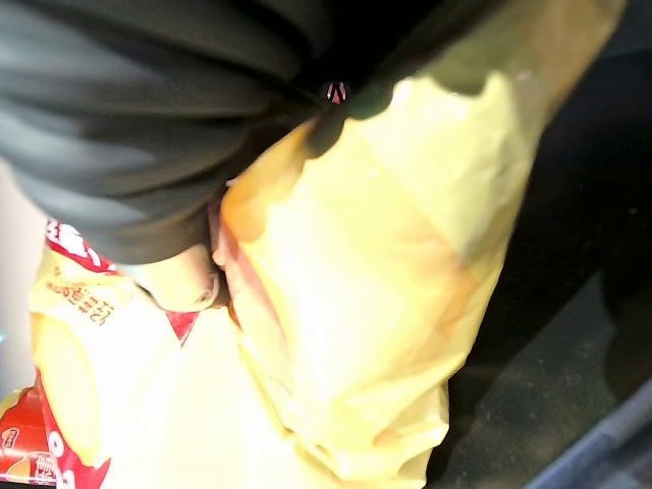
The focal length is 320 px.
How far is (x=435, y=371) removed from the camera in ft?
0.305

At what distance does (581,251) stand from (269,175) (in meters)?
0.091

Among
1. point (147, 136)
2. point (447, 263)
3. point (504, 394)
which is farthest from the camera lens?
point (504, 394)

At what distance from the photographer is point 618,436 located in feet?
0.272

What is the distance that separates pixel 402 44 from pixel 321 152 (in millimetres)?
25

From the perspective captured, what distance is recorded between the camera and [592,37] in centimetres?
6.5

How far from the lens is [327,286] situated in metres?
0.081

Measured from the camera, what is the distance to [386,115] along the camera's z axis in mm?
61

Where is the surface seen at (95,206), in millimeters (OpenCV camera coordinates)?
(-47, -12, 71)

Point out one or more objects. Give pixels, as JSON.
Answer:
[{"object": "yellow snack bag", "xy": [346, 307]}]

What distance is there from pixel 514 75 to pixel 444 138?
0.015 meters

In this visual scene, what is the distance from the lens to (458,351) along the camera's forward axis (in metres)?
0.099

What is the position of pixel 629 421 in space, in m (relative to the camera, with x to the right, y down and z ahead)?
(0.082, 0.042, 0.082)

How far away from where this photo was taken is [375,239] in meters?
0.075

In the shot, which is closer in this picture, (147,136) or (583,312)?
(147,136)

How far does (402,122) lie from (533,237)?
70 mm

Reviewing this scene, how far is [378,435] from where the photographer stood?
0.310 feet

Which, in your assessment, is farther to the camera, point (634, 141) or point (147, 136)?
point (634, 141)
